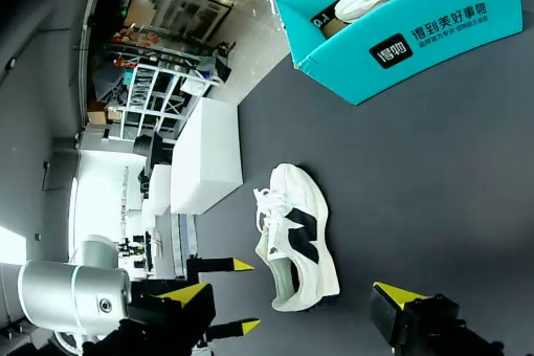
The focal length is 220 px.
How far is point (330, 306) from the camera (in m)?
0.40
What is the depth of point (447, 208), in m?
0.26
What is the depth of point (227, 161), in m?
0.63
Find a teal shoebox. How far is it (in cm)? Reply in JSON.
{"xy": [401, 42], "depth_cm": 21.6}
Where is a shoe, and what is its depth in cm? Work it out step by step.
Pixel: (294, 209)
Opposite edges: (260, 241), (323, 232)
Span in the image = sqrt((323 - 260)^2 + (241 - 232)^2) = 64 px
Actual span: about 11.7 cm
Distance from the camera = focal length * actual span / span in the image = 220 * 11.7 / 64 = 40.2 cm
